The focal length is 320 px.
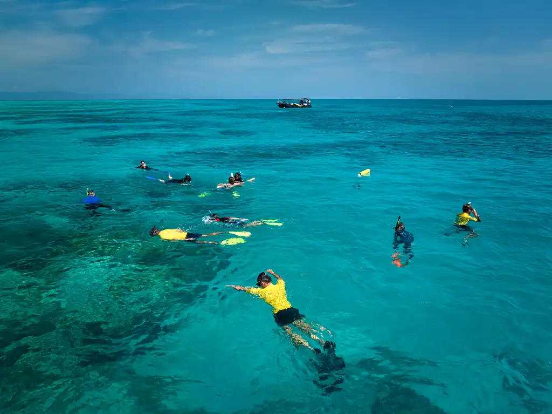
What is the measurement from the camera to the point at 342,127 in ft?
240

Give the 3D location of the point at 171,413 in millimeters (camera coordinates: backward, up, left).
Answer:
(-7293, -4738, 2406)

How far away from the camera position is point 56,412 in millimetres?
7168

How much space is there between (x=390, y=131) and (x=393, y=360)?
62.4m

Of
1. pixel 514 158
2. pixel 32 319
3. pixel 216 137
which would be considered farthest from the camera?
pixel 216 137

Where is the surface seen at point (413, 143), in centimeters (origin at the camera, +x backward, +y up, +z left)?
(-4744, 941, -2048)

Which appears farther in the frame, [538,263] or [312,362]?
[538,263]

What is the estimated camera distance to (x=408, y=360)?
8578mm

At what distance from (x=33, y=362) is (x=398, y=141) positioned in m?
50.7

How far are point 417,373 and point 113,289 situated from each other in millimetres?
10143

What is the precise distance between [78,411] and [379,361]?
7.39 m

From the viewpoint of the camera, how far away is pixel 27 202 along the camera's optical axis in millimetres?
20859

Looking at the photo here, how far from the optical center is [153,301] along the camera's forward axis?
10891mm

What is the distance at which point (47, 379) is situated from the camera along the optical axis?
7.93m

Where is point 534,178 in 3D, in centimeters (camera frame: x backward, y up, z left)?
(-2620, 231, -2131)

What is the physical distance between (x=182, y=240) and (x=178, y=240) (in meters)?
0.18

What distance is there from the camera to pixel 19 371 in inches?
318

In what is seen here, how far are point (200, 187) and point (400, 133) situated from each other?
4914 centimetres

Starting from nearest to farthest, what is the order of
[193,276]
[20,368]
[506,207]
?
1. [20,368]
2. [193,276]
3. [506,207]

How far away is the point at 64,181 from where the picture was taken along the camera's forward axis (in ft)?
87.1

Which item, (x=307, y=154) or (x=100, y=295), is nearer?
(x=100, y=295)

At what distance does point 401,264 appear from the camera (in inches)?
522

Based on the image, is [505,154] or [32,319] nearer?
[32,319]
